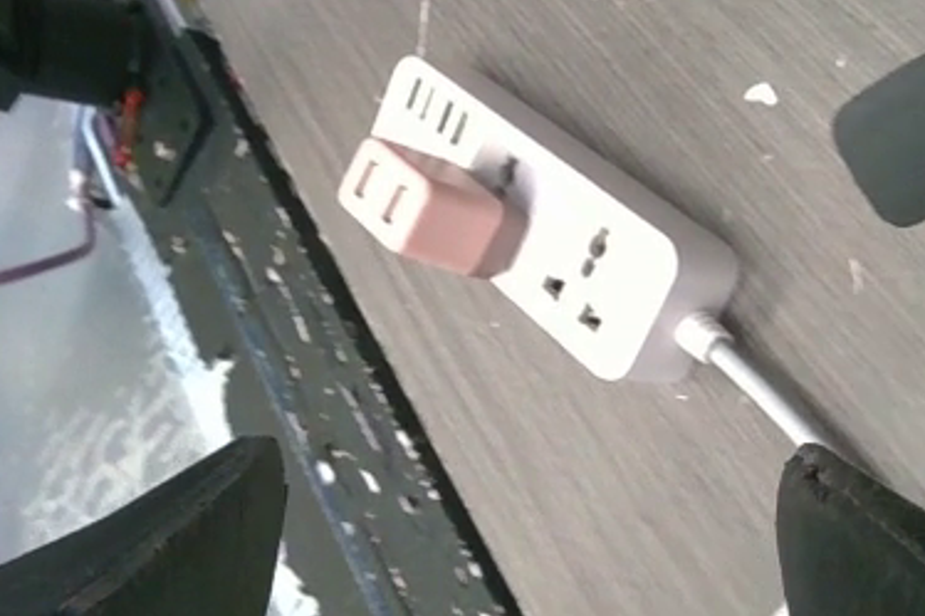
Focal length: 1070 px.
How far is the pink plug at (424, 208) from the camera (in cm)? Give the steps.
Physical size ~ 5.9 cm
Edge pixels: (342, 181), (518, 239)
Apparent size = sqrt((518 - 342)**2 + (239 - 181)**2) = 185 px
Distance from the camera = focal length * physical size / apparent size = 1070 * 5.9 / 185 = 34.1 cm
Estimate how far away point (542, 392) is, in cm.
38.6
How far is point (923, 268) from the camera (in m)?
0.285
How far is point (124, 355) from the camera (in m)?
0.630
